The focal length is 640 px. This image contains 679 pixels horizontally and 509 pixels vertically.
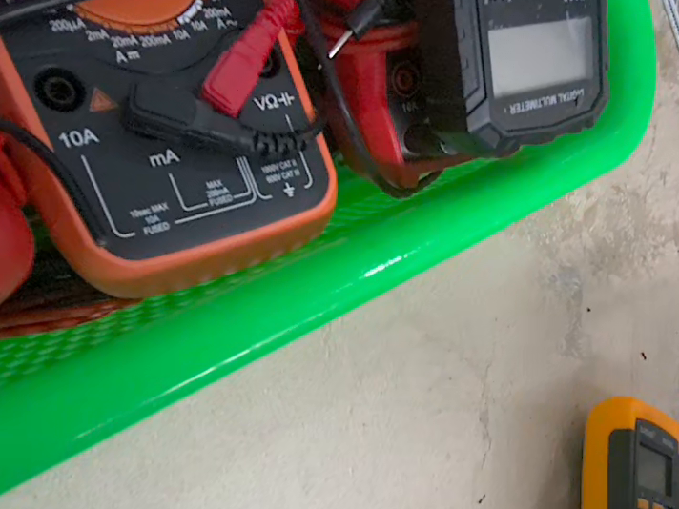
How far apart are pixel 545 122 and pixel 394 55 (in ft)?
0.169

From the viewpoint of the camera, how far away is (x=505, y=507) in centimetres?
29.9

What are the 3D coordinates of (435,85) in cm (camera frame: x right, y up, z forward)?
(3.0, 4.6, 19.8)

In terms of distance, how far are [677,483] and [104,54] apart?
0.304 meters

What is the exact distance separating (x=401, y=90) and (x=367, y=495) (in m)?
0.155

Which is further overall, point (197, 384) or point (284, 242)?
point (284, 242)

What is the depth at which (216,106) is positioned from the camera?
7.35 inches

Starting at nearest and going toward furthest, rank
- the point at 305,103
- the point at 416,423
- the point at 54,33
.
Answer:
the point at 54,33 < the point at 305,103 < the point at 416,423

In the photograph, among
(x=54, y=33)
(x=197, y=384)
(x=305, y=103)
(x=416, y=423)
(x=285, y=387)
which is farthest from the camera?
(x=416, y=423)

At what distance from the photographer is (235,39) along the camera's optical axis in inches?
7.79

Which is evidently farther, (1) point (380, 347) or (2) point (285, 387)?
(1) point (380, 347)

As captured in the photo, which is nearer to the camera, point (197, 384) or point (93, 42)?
point (197, 384)

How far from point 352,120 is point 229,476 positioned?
0.432 ft

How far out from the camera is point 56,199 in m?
0.177

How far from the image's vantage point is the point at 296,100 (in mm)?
202

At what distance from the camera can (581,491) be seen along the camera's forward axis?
12.68 inches

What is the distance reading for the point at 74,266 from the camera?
0.183m

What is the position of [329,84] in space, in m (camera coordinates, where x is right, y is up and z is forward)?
(0.000, 0.046, 0.206)

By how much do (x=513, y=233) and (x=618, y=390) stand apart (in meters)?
0.112

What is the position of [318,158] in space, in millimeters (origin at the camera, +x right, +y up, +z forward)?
(-4, 25, 202)

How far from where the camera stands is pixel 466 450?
0.297 meters

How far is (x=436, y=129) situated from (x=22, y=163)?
0.347 ft

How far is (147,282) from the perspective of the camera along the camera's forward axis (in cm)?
18.3
